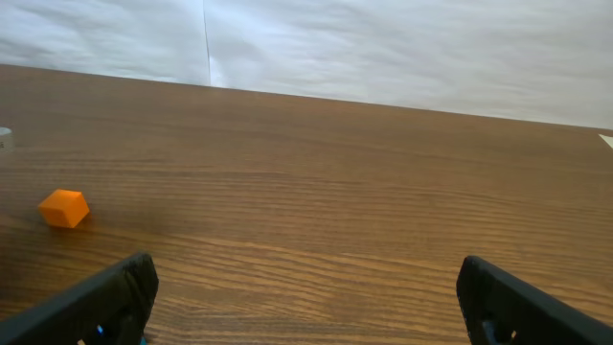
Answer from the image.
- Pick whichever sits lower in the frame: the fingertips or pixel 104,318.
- pixel 104,318
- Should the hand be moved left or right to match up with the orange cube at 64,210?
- left
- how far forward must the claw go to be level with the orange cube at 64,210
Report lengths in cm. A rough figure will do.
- 17 cm
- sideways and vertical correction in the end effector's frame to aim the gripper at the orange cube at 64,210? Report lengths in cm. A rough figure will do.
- left 24 cm and down 10 cm
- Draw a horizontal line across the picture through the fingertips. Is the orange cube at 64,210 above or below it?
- above
